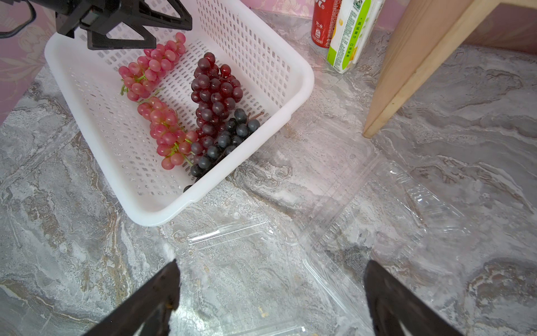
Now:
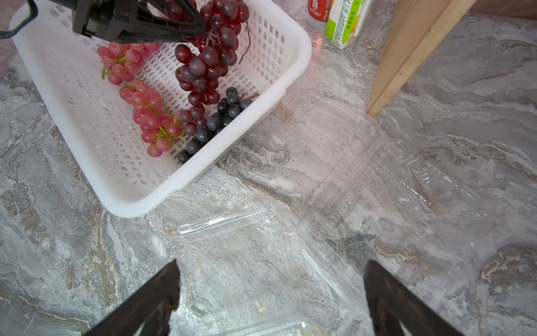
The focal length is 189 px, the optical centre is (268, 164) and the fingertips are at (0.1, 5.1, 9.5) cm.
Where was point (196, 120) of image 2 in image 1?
[207, 136]
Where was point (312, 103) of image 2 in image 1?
[314, 122]
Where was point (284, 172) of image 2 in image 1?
[287, 186]
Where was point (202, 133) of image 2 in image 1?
[213, 149]
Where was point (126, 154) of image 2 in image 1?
[144, 167]
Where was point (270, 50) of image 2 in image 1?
[277, 76]
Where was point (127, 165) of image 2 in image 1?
[146, 177]
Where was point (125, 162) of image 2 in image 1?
[144, 175]
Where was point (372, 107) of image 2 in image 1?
[368, 128]
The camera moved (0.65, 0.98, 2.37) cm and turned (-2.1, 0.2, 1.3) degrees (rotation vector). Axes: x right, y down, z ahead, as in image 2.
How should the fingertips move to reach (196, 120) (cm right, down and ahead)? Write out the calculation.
Match in image 1: (207, 136)
Lens distortion: small
Corrected for the turn = (207, 136) rotated by (2.1, -0.2, -1.3) degrees = (205, 130)
Parallax in y = 130 - 120 = 10 px
Pixels from centre = 130 - 164 = -34 px
Depth = (focal length · move down - pixels from centre · move ahead) / parallax = (189 · 0.98 - (-34) · 2.37) / 10 = (185.22 - (-80.58)) / 10 = 265.8 / 10 = 26.6 cm
Right of the camera ≈ -10.2 cm
Down from the camera ≈ -5.9 cm
Offset = (right, down, depth) - fingertips = (-10.2, -5.9, 26.6) - (0.1, 5.1, 9.5) = (-10.3, -11.0, 17.1) cm
If I closed now, would that point be between the fingertips? no
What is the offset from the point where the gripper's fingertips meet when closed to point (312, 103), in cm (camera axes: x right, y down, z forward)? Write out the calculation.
Match in image 1: (314, 122)
Lens distortion: small, but non-square pixels can throw off triangulation
Depth by eye ≈ 30.1 cm
Right of the camera ≈ 7.1 cm
Down from the camera ≈ -9.2 cm
Offset = (right, down, depth) - fingertips = (7.1, -9.2, 30.1) - (0.1, 5.1, 9.5) = (7.0, -14.3, 20.6) cm
If I closed now, would that point be between the fingertips? no
